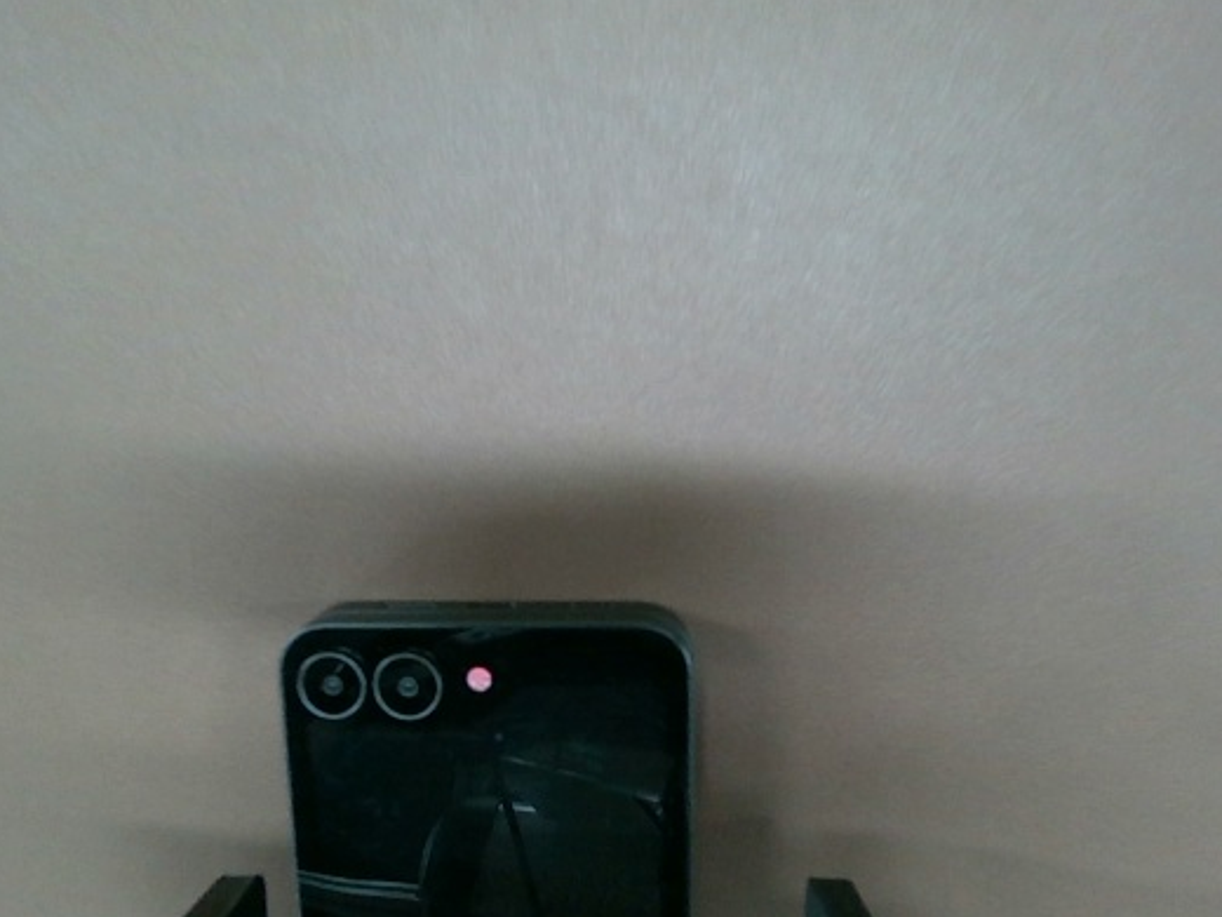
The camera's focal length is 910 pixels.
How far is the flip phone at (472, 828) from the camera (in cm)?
15.2
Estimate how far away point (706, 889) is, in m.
0.171
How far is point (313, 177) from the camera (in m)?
0.148
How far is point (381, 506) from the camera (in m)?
0.159
